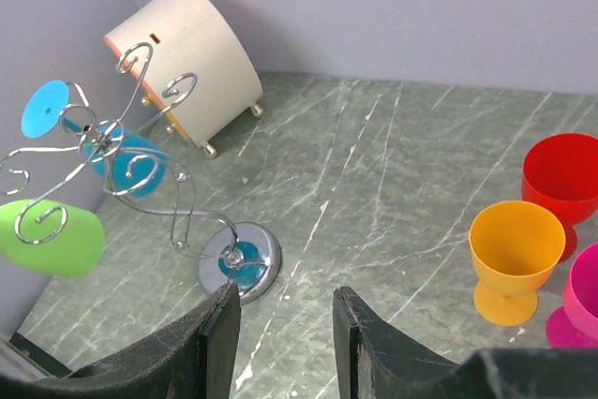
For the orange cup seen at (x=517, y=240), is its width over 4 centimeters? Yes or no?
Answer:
yes
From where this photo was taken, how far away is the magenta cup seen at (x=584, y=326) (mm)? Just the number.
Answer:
374
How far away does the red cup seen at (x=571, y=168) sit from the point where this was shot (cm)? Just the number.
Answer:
45.5
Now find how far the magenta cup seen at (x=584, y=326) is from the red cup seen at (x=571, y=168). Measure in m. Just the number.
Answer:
0.180
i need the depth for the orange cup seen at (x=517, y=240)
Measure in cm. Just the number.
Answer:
45.4
